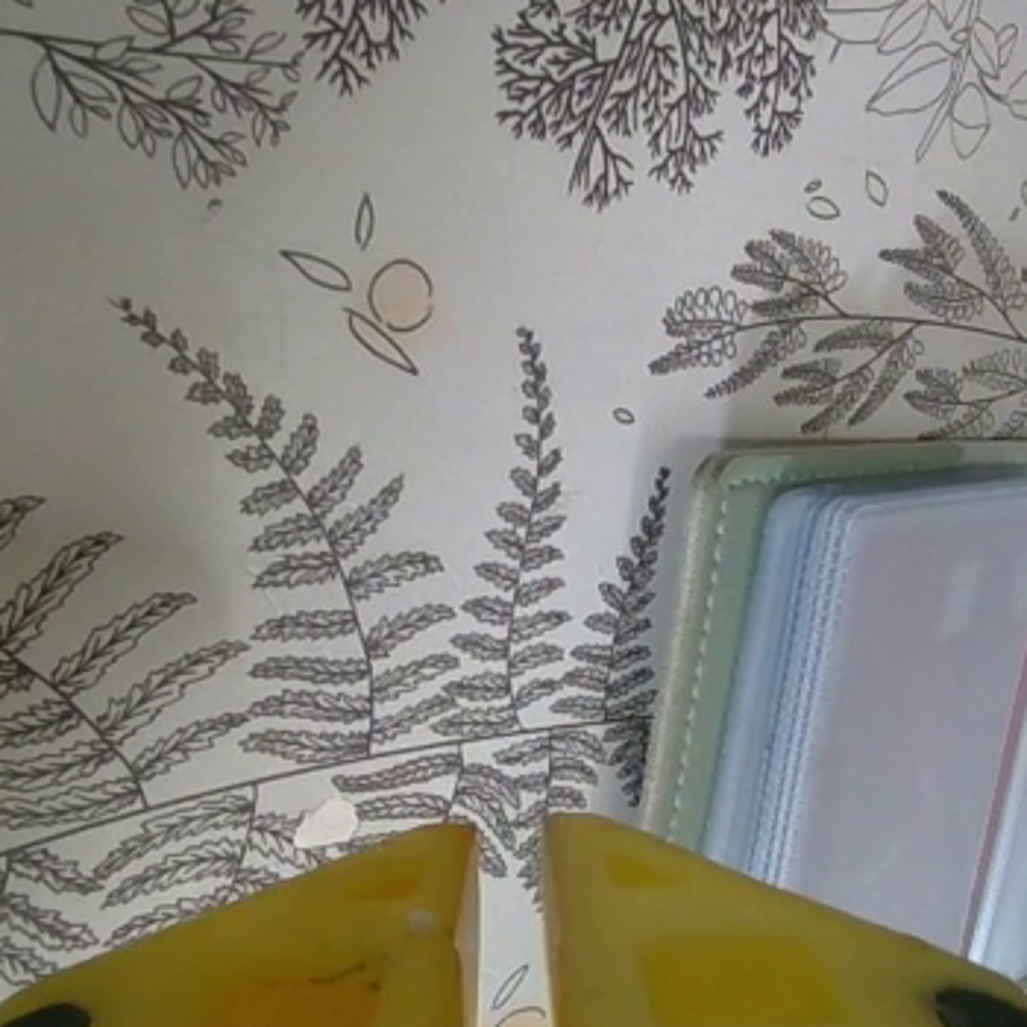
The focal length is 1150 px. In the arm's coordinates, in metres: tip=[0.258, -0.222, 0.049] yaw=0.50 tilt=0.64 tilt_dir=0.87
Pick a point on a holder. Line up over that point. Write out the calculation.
Holder: at (978, 691)
Going straight down, the gripper lands at: (321, 718)
Offset right in the picture ≈ 0.098 m
Offset up in the picture ≈ -0.018 m (as if seen from straight overhead; perspective puts the point's pixel above the landing spot)
Picture right, in the arm's axes = (cos(yaw), sin(yaw)) = (cos(0.50), sin(0.50)) = (0.878, 0.479)
Picture up, in the arm's axes = (-sin(yaw), cos(yaw)) = (-0.479, 0.878)
Move = offset right × picture right + offset up × picture up = 0.098 × (0.878, 0.479) + (-0.018) × (-0.479, 0.878) = (0.095, 0.031) m
Goal = tip + move = (0.258, -0.222) + (0.095, 0.031) = (0.353, -0.191) m
Distance to move = √(0.095² + 0.031²) = 0.100 m
Lined up already (within 0.02 m)? 0.100 ≥ 0.02, so no
